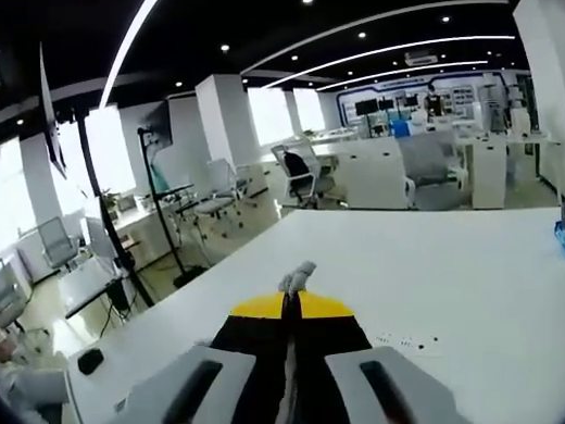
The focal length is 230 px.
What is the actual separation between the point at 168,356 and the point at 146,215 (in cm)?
180.8

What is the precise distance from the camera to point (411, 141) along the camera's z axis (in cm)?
189.1

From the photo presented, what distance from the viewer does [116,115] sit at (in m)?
3.366

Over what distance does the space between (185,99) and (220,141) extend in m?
1.486

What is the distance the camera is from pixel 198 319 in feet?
1.738

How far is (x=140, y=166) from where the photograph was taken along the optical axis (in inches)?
151.25

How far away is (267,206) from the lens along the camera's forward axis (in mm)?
3831

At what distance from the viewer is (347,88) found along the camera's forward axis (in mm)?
5162

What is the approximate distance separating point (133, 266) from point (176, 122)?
173.16 inches

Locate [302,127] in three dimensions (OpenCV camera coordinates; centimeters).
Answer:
(48.6, -202.6, 526.6)

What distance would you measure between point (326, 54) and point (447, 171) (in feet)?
13.043

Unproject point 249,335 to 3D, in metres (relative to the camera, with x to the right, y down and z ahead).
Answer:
(-0.012, 0.046, 0.076)

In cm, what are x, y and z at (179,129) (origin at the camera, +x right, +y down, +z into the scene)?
(-217.7, -168.6, 427.1)

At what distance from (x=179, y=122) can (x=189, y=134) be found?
0.349 meters

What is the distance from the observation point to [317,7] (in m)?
2.232

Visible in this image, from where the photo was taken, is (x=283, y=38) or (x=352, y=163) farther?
(x=283, y=38)

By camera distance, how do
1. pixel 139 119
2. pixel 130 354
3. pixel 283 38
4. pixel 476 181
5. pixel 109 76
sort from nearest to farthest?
1. pixel 130 354
2. pixel 476 181
3. pixel 109 76
4. pixel 283 38
5. pixel 139 119

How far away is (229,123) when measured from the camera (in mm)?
4031

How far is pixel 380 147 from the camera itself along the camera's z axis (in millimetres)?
2406

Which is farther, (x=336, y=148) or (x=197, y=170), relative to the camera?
(x=197, y=170)

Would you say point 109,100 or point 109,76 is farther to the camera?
point 109,100

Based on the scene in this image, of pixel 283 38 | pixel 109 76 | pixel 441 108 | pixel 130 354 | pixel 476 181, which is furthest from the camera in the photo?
pixel 441 108

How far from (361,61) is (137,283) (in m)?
5.889
